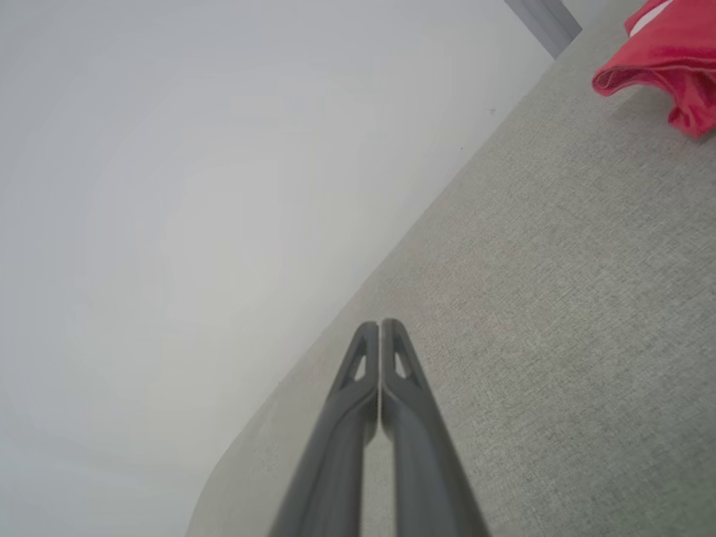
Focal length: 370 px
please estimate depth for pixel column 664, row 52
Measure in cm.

~16.3 cm

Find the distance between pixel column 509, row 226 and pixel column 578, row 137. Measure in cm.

~8.1 cm

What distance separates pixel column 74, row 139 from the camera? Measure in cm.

~46.3 cm

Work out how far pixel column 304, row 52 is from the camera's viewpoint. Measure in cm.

~46.9 cm

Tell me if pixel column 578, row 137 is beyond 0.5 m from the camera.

nope

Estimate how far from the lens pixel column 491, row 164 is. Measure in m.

~0.347 m

